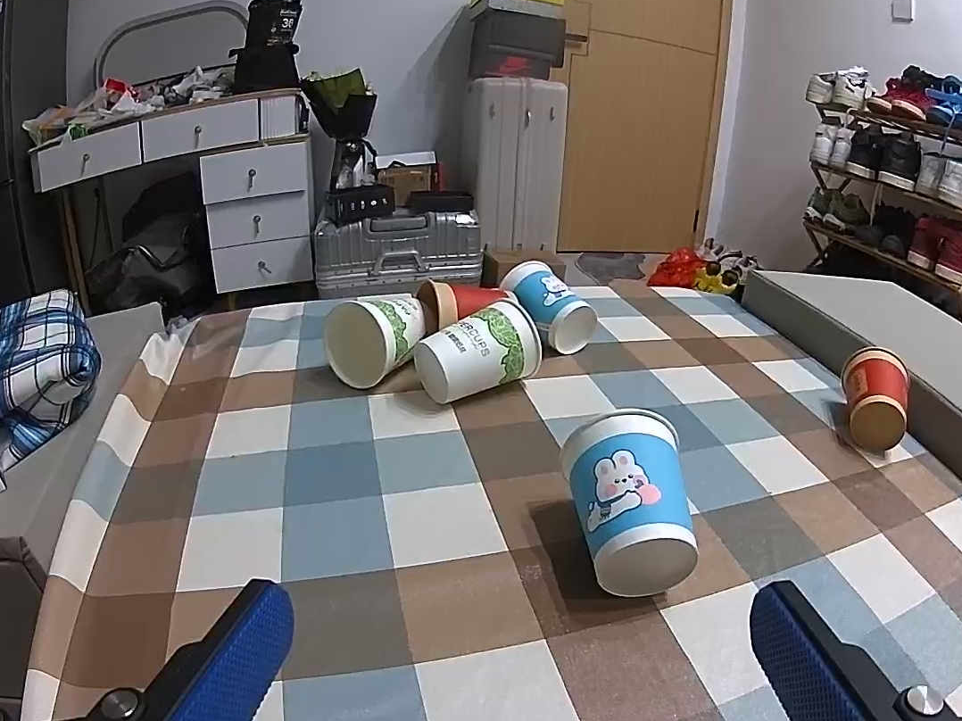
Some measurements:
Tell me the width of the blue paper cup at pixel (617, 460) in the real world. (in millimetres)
roughly 55 mm
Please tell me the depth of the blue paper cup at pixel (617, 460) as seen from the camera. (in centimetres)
roughly 27.8 cm
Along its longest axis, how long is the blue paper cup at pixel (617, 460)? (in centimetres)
roughly 9.8 cm
